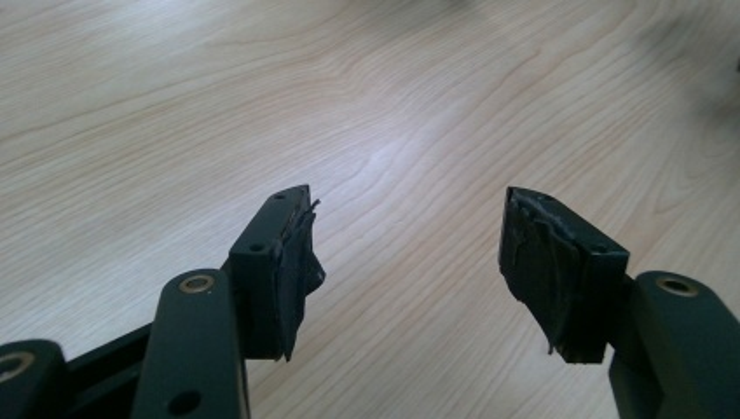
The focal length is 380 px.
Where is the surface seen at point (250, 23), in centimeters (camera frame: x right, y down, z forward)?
(-6.5, -10.0, 20.3)

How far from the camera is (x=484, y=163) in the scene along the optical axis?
213mm

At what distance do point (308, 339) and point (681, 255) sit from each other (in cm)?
23.0

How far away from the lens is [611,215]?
226 mm

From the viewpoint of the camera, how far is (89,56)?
17.4 cm

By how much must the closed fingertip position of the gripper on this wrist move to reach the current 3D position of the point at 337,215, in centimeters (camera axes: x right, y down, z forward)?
(-2.5, 0.1, 6.9)

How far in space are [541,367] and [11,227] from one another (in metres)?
0.234

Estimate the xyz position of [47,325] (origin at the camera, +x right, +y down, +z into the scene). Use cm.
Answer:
(-11.7, 4.2, 13.7)

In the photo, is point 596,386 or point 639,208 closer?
point 596,386

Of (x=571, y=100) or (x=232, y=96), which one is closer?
(x=232, y=96)

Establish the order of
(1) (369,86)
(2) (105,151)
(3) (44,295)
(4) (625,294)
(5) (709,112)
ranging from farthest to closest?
(5) (709,112) > (1) (369,86) > (2) (105,151) > (3) (44,295) > (4) (625,294)

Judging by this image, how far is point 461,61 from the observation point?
0.235 metres

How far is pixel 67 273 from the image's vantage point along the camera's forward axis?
0.144 m

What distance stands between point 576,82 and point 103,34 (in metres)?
0.279

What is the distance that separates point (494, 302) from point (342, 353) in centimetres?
7.9

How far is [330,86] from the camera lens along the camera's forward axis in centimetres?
20.4

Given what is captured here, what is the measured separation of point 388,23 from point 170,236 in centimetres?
17.2

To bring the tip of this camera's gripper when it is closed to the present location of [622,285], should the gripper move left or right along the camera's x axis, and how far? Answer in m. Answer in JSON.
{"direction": "right", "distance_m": 0.037}

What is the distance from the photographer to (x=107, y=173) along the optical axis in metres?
0.159

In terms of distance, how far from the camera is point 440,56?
0.760ft

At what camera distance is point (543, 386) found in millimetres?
179

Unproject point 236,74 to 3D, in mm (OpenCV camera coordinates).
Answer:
(-68, -69, 191)

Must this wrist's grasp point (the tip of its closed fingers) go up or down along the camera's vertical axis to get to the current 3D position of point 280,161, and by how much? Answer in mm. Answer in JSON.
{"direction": "up", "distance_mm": 25}

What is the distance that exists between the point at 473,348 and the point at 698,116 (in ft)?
0.860

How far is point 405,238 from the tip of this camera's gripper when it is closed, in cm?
7.5

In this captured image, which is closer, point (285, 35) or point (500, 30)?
point (285, 35)

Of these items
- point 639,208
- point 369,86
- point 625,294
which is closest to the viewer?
point 625,294
